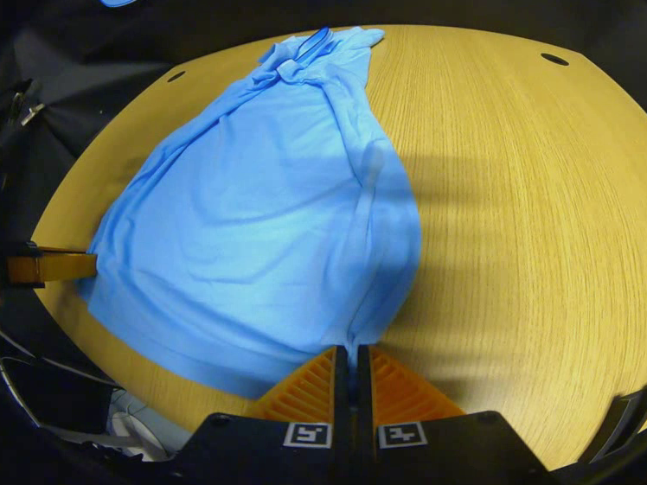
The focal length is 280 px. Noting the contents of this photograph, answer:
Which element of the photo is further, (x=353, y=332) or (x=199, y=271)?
(x=199, y=271)

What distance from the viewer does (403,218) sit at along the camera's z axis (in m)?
0.166

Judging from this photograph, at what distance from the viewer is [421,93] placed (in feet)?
0.775

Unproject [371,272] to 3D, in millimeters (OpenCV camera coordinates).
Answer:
(27, 20, 154)

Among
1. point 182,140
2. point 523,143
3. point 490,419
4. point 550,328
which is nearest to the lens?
point 490,419

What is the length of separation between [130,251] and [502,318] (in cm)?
29.1

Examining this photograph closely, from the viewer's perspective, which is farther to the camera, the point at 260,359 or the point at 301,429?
the point at 260,359

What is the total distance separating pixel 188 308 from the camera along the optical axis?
16.9cm

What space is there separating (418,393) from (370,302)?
0.216ft

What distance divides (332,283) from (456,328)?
75mm

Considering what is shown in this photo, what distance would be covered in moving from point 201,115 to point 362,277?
0.959 feet

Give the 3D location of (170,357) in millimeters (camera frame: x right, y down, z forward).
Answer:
(-110, 93, 159)

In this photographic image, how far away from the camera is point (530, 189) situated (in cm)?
15.4

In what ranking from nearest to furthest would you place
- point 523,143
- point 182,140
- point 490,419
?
1. point 490,419
2. point 523,143
3. point 182,140

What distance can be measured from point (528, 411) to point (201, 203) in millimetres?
286

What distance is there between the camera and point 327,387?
0.101 meters

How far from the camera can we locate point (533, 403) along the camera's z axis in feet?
0.302

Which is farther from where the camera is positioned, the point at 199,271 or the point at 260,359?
the point at 199,271

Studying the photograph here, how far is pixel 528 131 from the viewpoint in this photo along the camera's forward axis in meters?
0.180

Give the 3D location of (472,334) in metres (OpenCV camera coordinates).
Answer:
(0.078, 0.057, 0.125)

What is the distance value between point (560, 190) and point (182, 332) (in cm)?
29.5

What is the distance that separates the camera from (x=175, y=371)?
6.09 inches

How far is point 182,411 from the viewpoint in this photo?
14.0 cm
